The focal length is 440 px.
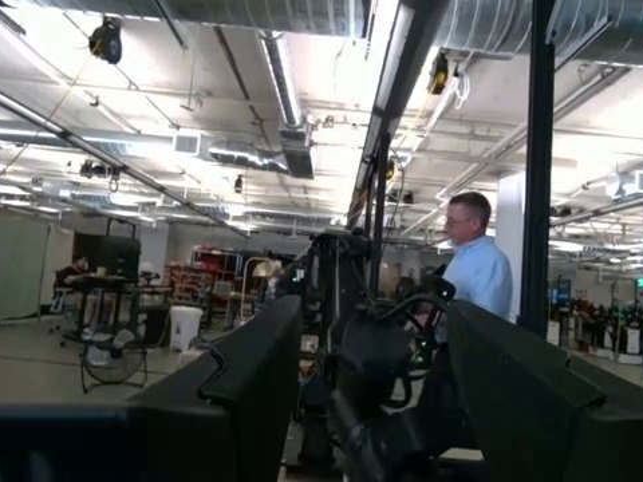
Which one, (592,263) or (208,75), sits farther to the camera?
(592,263)

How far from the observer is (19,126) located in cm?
483.0

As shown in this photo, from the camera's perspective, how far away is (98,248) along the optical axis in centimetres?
492.6

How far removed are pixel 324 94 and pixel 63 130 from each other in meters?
3.009

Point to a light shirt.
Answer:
(474, 272)

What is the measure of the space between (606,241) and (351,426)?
554.1 cm

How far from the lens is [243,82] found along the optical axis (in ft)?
12.298

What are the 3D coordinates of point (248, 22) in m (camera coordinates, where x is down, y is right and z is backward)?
(-1.114, -0.369, -2.229)

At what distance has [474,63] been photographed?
10.072ft

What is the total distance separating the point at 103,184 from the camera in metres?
5.293

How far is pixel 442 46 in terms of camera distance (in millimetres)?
2116

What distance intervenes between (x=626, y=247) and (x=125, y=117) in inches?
224.51

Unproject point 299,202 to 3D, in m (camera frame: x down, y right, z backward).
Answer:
(-0.469, -0.265, -5.390)

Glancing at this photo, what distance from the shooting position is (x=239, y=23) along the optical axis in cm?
223.5

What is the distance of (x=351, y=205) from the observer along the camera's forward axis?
16.824ft

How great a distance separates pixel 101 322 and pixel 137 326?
42.2cm

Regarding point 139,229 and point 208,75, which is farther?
point 139,229

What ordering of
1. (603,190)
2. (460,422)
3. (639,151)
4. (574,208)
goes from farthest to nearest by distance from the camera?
1. (574,208)
2. (603,190)
3. (639,151)
4. (460,422)
